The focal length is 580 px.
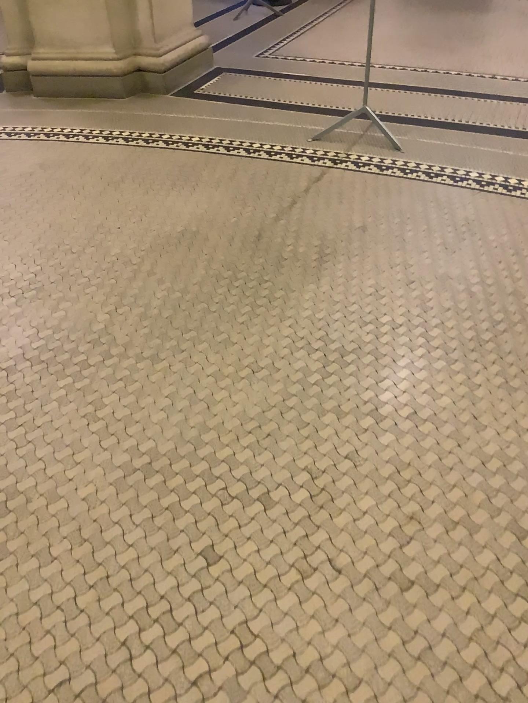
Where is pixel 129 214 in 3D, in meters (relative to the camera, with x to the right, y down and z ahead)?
(-0.62, -0.60, 2.71)

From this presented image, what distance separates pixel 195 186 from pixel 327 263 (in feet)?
3.14

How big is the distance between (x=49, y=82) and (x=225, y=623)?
3.98 meters

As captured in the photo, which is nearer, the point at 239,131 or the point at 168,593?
the point at 168,593

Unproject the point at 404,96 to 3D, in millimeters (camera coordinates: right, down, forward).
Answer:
(942, -1654, 3887)

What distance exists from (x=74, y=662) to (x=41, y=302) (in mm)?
1363

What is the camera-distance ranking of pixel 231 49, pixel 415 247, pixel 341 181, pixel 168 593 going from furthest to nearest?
pixel 231 49 > pixel 341 181 > pixel 415 247 > pixel 168 593

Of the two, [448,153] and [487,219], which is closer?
[487,219]

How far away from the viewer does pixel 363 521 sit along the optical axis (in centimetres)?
144

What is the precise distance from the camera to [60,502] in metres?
1.51

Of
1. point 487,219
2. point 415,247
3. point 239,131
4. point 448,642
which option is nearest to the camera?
point 448,642

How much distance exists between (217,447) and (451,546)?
25.8 inches

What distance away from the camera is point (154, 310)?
2131 mm

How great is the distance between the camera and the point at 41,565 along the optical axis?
1.37 meters

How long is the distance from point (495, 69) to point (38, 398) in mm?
4056

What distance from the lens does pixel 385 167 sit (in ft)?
9.99

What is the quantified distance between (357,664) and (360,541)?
280 mm

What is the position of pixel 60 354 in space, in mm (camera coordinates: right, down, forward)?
(-680, 35, 1959)

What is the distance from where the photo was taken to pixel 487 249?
2.41 meters

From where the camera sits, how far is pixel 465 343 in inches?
76.6

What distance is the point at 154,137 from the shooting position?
3.46 m

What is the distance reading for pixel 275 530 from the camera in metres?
1.43

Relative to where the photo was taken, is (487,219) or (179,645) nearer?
(179,645)
